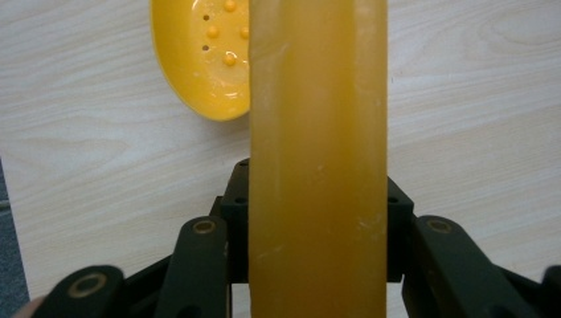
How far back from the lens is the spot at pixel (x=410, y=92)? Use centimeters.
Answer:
About 21.4 cm.
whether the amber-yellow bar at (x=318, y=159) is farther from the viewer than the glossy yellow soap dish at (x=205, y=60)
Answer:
No.
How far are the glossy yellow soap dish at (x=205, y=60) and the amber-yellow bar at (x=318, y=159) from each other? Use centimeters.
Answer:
About 14.5 cm.
